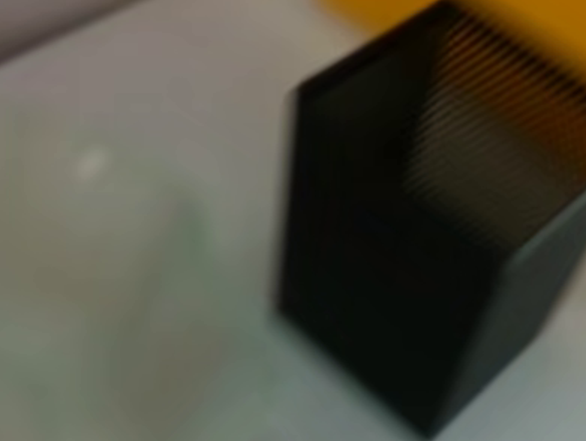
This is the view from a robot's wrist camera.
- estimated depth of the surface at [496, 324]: 25.2 cm
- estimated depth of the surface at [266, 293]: 32.6 cm
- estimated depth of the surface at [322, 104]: 25.2 cm
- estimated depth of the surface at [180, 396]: 28.1 cm
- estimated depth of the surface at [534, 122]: 27.5 cm
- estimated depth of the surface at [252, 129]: 38.0 cm
